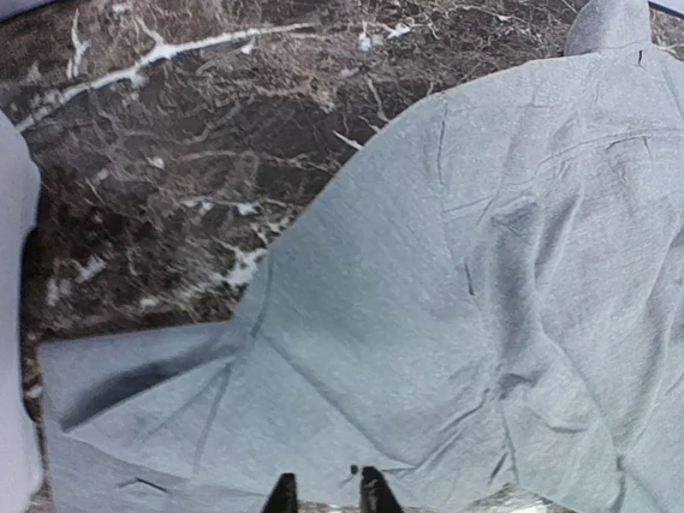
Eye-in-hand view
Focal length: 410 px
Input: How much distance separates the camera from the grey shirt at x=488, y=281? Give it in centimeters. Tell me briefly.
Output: Roughly 21.2 centimeters from the viewpoint.
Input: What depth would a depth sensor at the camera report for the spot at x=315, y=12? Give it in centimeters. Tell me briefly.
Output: Approximately 25.3 centimeters.
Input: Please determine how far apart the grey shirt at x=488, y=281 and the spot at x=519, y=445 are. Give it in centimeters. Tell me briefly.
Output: It's about 9.4 centimeters.
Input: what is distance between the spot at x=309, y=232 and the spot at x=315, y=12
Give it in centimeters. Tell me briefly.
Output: I get 17.6 centimeters.
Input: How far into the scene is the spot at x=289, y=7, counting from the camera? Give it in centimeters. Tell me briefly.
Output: Looks like 25.1 centimeters.
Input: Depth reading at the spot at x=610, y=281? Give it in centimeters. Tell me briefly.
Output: 23.9 centimeters, roughly.
